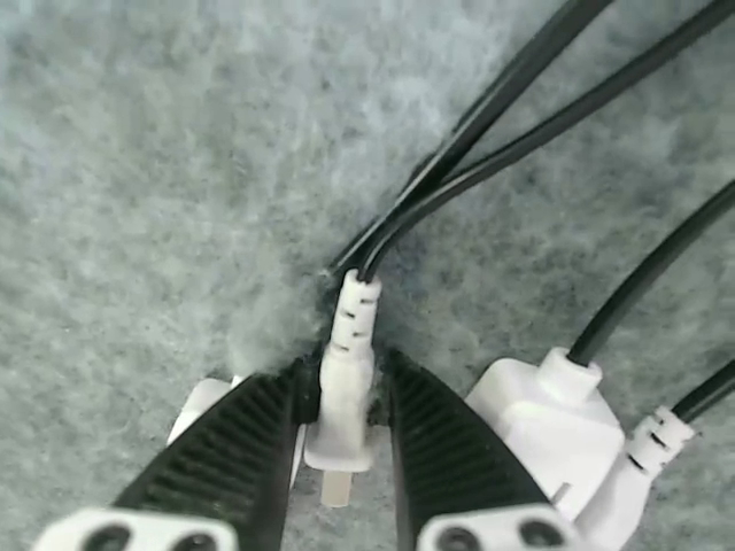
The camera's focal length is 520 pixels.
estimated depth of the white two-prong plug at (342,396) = 0.106 meters
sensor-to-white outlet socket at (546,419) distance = 0.100 meters
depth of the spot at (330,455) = 0.112 meters
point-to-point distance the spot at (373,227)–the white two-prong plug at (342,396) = 0.035 meters
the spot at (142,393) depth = 0.122 meters
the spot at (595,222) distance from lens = 0.098 meters
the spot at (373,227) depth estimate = 0.100 meters
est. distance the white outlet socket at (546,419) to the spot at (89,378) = 0.101 meters
